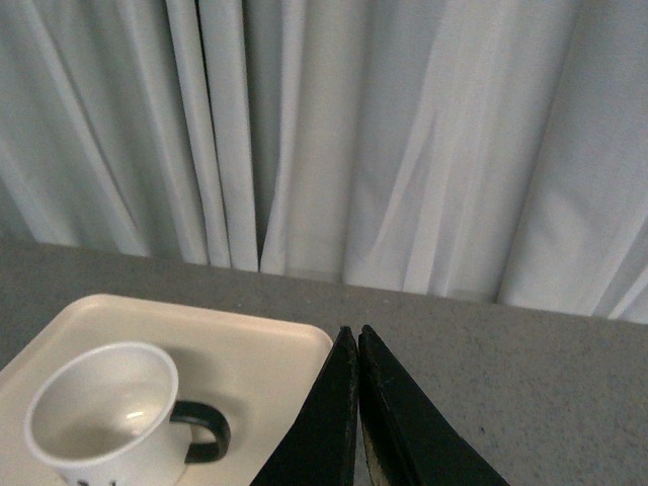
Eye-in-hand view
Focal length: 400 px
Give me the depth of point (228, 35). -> 359 millimeters
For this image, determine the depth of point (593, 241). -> 394 millimeters
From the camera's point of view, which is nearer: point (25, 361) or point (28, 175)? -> Point (25, 361)
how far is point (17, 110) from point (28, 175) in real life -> 82 millimeters
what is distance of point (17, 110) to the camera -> 475 millimeters
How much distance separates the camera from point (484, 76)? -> 337 millimeters
